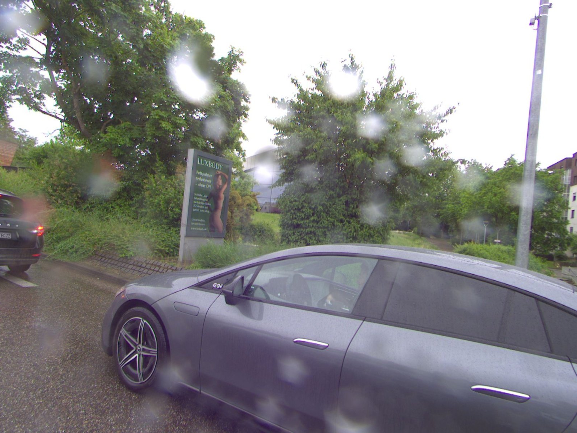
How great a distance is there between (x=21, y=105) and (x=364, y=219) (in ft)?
47.1

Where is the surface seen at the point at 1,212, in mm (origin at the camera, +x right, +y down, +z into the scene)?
(-4571, -61, 5568)

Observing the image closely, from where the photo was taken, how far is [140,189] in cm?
1100

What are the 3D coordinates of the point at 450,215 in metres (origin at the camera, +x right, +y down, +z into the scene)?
(27.02, -0.07, 60.27)

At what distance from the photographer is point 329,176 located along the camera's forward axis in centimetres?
743

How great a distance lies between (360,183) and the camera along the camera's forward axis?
7.34m

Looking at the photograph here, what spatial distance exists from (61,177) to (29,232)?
627 cm

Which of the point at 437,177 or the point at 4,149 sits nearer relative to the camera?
the point at 437,177

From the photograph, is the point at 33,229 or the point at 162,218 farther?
the point at 162,218

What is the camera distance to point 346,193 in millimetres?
7690

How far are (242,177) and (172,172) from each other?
43.5 feet

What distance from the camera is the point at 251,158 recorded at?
60.9 m

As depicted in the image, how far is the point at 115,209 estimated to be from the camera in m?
10.7

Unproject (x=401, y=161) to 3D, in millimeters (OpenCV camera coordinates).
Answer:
(2242, -1042, 7148)

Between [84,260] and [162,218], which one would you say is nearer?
[84,260]

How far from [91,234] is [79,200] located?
336 centimetres

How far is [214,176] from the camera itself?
8.79m

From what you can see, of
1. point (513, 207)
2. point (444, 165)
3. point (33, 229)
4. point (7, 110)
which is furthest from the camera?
point (513, 207)

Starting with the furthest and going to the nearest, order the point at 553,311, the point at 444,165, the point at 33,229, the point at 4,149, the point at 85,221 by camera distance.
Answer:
the point at 4,149, the point at 85,221, the point at 444,165, the point at 33,229, the point at 553,311

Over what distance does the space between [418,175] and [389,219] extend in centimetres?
121

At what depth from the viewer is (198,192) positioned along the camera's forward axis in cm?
831

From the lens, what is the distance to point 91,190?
38.9 ft

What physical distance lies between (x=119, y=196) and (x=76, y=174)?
2274 millimetres
